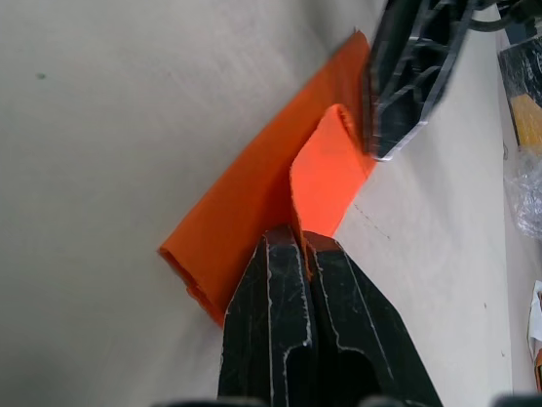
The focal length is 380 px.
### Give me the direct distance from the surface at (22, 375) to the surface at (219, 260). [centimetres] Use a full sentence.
Taking depth into account, the surface at (22, 375) and the surface at (219, 260) are 4 centimeters apart.

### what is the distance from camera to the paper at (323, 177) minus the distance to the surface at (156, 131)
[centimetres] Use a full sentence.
The depth of the paper at (323, 177) exceeds that of the surface at (156, 131) by 3 centimeters.

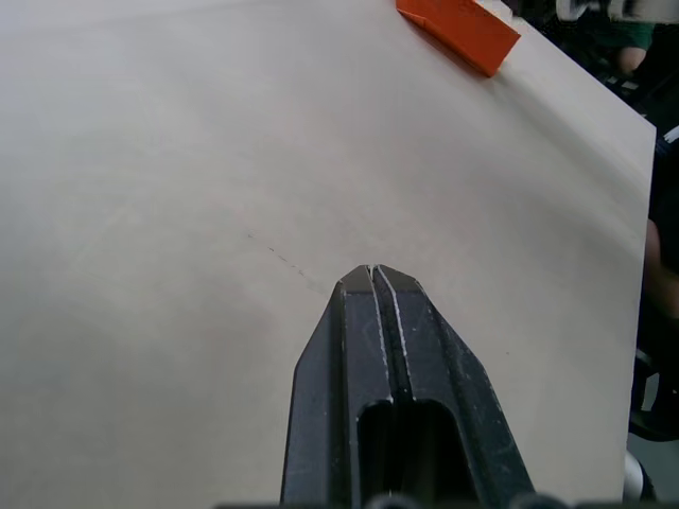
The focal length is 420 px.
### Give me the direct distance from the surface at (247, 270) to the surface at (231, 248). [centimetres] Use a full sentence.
Taking depth into account, the surface at (247, 270) and the surface at (231, 248) are 1 centimeter apart.

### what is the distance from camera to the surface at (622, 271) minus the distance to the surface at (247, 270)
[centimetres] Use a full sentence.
The depth of the surface at (622, 271) exceeds that of the surface at (247, 270) by 15 centimeters.

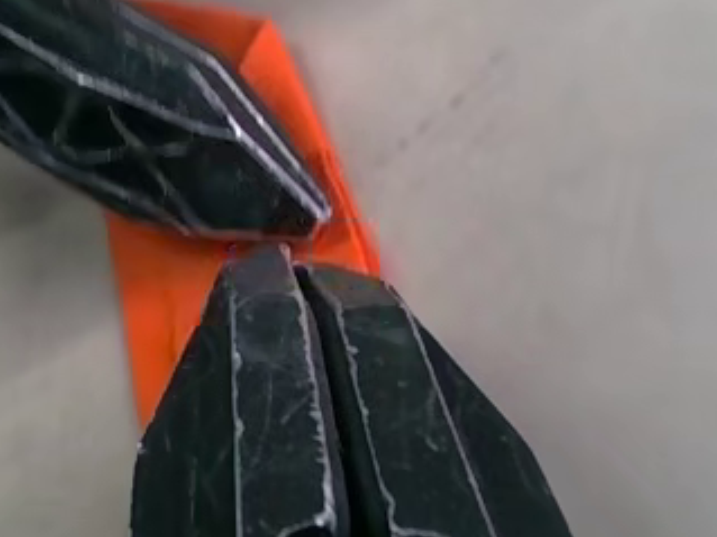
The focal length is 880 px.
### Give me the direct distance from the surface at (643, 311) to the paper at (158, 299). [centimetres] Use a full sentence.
Taking depth into account, the surface at (643, 311) and the paper at (158, 299) are 6 centimeters apart.

